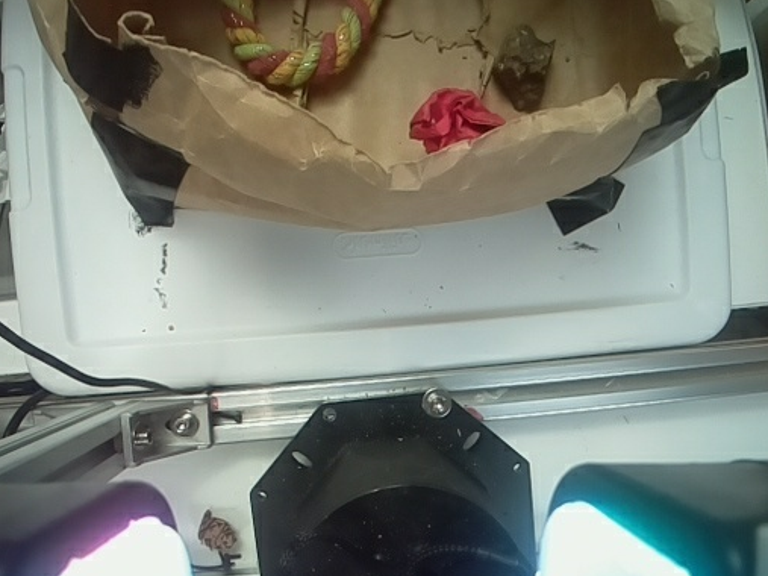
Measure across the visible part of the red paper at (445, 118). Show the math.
Physical size ≈ 3.8 cm
Endpoints: (410, 131), (483, 105)
Size in pixels = √((483 - 410)² + (131 - 105)²) = 77 px
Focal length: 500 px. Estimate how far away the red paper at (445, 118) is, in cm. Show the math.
Distance from the camera = focal length · physical size / size in pixels = 500 · 3.8 / 77 = 24.7 cm
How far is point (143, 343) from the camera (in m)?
0.304
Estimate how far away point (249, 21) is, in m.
0.268
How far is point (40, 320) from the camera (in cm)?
30.7
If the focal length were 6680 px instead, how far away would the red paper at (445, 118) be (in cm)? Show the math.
Distance from the camera = focal length · physical size / size in pixels = 6680 · 3.8 / 77 = 329.7 cm
